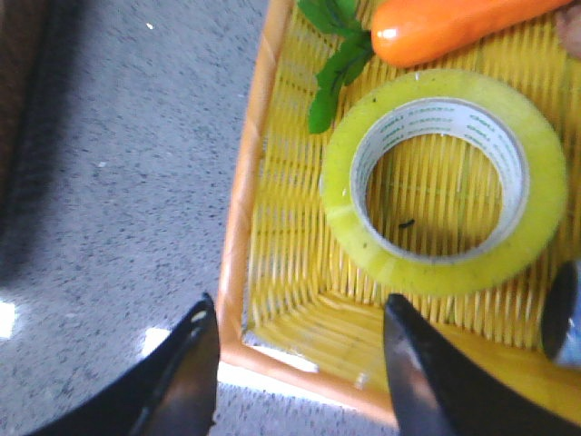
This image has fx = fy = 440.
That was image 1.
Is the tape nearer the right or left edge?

right

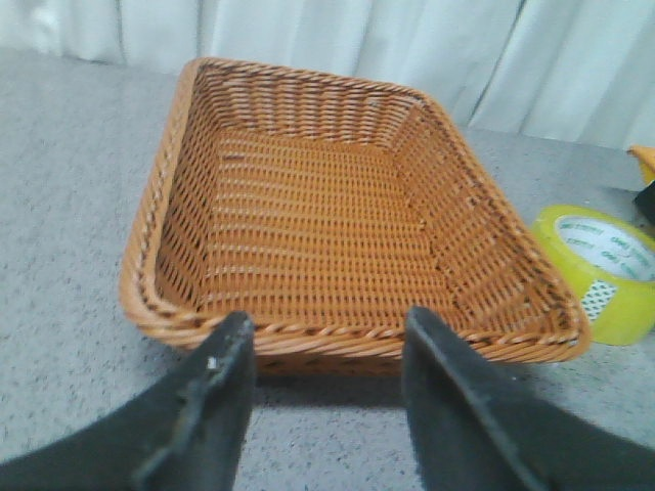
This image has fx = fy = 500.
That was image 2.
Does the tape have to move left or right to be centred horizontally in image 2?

left

